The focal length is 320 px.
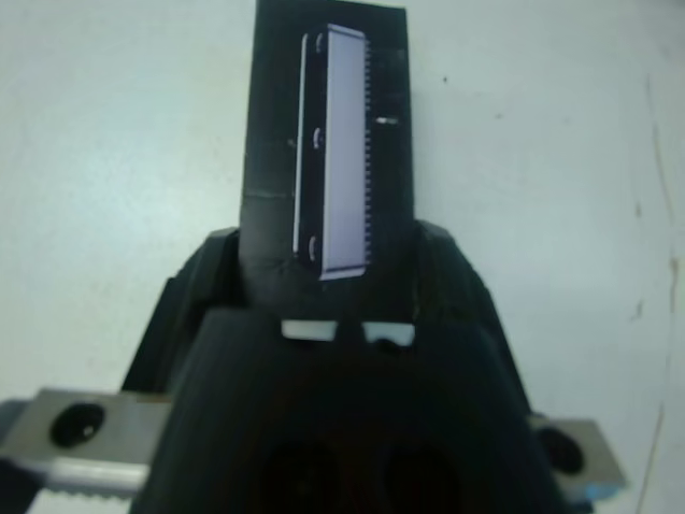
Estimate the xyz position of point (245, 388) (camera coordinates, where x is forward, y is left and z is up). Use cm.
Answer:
(4.6, 1.4, -2.0)

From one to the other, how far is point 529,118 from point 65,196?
19.6 cm

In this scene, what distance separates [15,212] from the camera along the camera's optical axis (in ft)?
0.347

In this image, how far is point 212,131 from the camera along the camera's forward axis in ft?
0.401

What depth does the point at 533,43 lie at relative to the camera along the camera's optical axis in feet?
0.506

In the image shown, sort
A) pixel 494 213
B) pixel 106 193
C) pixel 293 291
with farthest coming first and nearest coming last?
pixel 494 213 > pixel 106 193 > pixel 293 291

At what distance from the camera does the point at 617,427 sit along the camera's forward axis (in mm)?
146

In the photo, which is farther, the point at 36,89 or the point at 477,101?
the point at 477,101

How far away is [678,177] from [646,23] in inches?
3.44

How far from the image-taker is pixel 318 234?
9.4 cm

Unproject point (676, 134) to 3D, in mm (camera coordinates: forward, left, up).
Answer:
(167, -174, 64)

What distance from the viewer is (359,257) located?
0.314 feet

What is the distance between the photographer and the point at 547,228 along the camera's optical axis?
0.147m

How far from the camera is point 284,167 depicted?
0.098 meters

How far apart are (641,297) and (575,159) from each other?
0.236 ft

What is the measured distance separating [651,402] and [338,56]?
203mm

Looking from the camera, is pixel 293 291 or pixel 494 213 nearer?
pixel 293 291

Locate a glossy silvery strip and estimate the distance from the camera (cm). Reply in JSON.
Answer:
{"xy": [333, 138], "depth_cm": 9.9}
